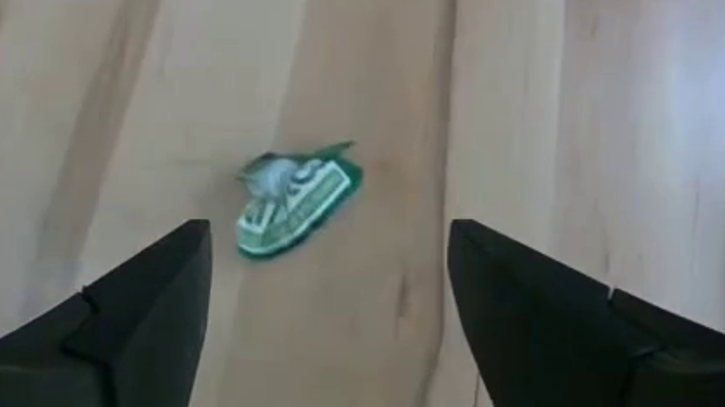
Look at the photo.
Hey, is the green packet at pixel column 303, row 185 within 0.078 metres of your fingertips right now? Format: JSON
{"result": true}
